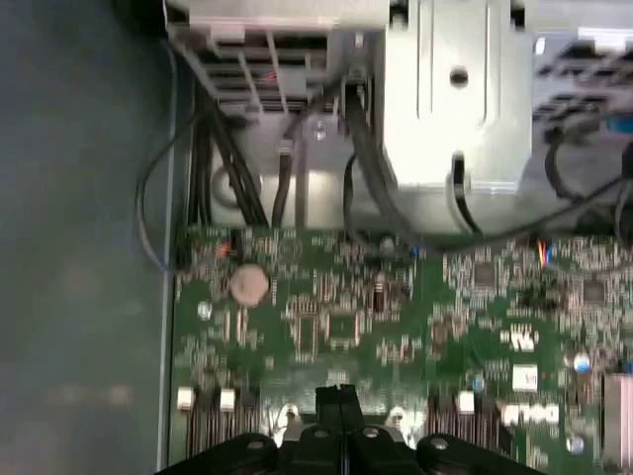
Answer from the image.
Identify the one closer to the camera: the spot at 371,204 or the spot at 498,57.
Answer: The spot at 498,57.
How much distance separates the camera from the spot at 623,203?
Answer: 20 cm.
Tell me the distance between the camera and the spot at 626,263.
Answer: 21 cm.
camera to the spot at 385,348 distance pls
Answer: 20 cm.
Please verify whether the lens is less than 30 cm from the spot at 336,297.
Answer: Yes.
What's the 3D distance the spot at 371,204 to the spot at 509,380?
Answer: 12 cm.
